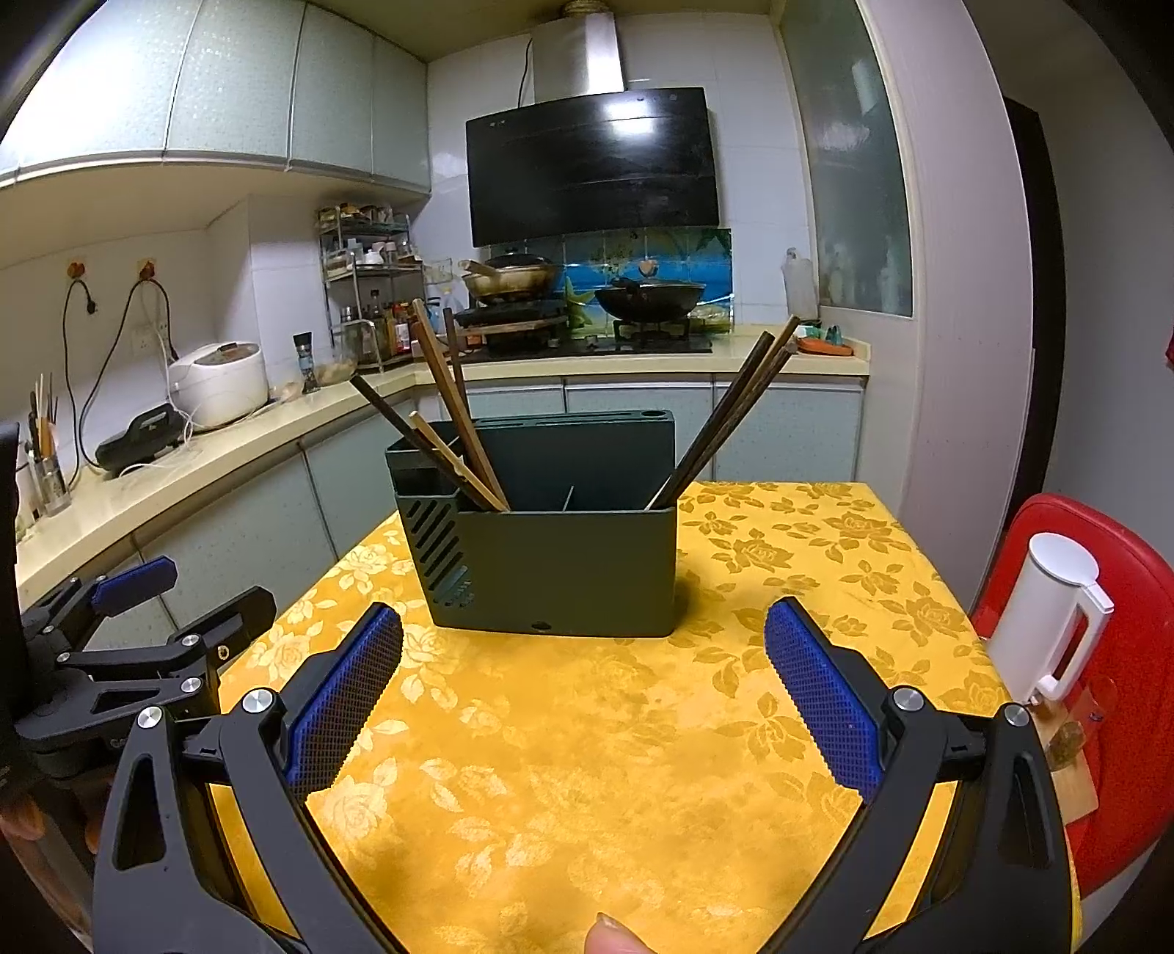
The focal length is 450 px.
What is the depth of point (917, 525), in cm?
74.9
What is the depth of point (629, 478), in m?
0.339
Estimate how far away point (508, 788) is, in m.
0.224
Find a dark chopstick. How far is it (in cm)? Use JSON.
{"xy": [764, 343], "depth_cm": 24.7}
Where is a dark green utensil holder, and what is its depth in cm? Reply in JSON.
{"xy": [577, 558], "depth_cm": 32.2}
